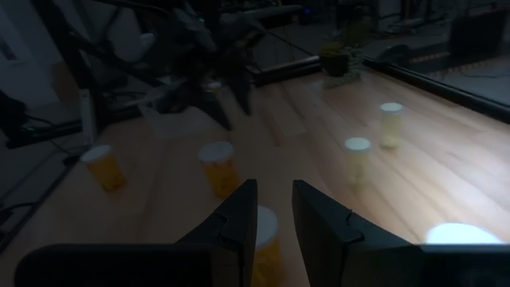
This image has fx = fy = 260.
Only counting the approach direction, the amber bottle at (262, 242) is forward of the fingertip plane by six centimetres.
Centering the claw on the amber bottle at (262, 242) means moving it zero centimetres left and eight centimetres down.
